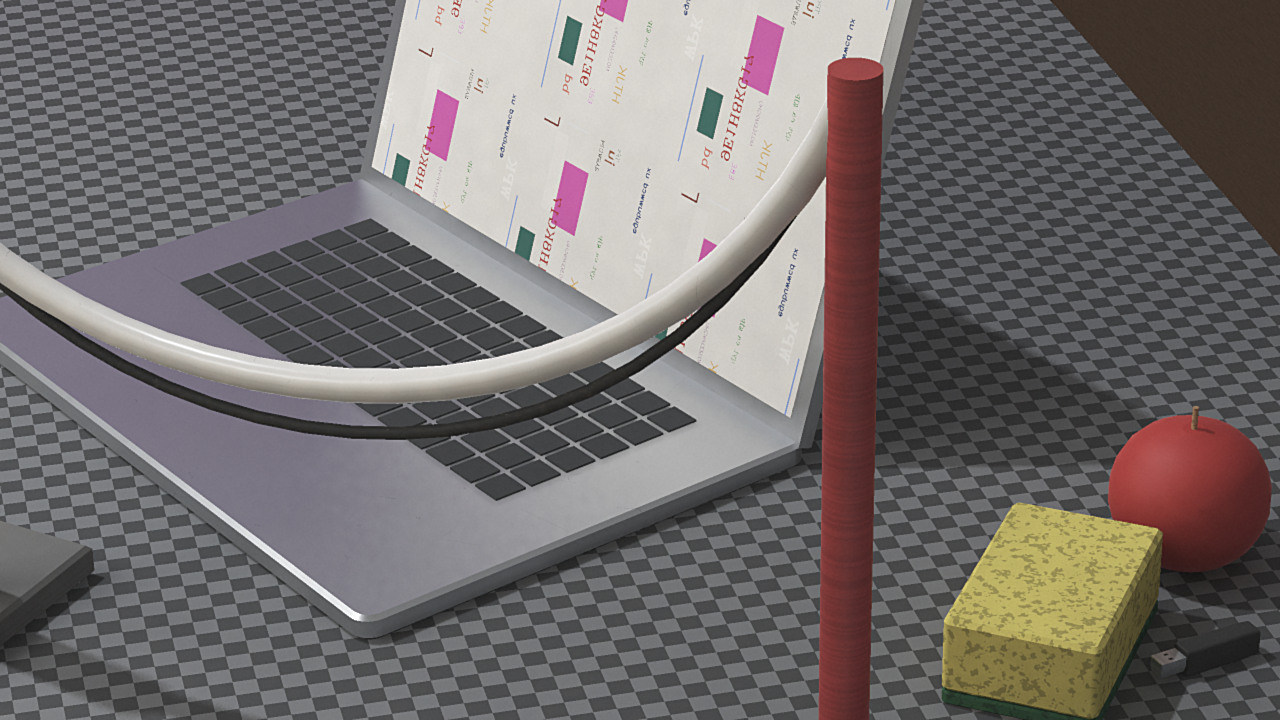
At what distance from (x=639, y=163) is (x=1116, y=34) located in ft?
8.446

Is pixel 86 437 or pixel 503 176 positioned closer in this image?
pixel 86 437

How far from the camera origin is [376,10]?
2.054 meters

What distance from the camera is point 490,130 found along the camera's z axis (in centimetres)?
174.6

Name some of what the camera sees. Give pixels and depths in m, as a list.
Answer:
- sponge (1051, 615): 1.408 m
- laptop (487, 254): 1.752 m

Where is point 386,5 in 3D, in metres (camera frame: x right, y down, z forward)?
(-0.147, -0.205, 2.060)

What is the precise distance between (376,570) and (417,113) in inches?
14.29

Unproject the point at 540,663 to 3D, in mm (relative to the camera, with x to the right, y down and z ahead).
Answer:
(-41, 124, 1455)

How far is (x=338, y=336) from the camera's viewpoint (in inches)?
66.13

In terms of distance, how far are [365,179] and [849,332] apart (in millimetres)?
673

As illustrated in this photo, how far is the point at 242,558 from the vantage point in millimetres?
1529

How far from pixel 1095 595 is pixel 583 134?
397 mm

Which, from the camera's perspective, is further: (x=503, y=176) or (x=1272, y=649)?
(x=503, y=176)

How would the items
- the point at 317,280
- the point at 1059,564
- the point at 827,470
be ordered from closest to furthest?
the point at 827,470 < the point at 1059,564 < the point at 317,280

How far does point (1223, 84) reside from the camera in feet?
13.224

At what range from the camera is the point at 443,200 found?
5.829 feet

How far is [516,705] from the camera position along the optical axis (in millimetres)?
1428

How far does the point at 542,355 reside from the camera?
126.7cm
